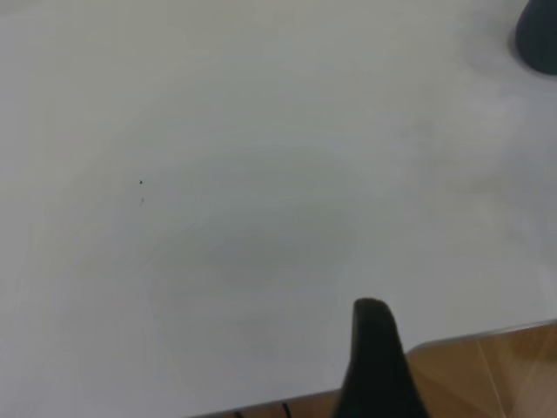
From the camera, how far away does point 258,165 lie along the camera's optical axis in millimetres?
546

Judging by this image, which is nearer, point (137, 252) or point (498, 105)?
point (137, 252)

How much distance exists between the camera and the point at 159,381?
1.487ft

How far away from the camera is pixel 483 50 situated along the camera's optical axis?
606 mm

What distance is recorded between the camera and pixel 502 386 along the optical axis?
1.52 metres

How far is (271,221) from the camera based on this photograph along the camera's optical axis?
0.52m

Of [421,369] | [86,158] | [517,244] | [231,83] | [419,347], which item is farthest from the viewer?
[421,369]

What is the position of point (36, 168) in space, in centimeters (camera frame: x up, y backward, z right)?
(4.8, -55.2, -25.4)

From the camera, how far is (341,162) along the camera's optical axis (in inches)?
21.46

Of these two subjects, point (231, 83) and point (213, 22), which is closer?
point (231, 83)

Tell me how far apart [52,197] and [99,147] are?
2.74 inches

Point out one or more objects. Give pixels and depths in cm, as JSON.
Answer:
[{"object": "cup", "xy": [538, 35], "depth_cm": 56.1}]

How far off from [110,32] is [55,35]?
0.06 m

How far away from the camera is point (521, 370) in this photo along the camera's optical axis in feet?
5.05

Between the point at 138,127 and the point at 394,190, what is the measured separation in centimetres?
27.7

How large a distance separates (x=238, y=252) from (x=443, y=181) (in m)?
0.21

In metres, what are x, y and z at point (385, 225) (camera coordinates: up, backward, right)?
(-0.009, -0.512, 0.098)

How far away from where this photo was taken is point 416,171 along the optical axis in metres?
0.54
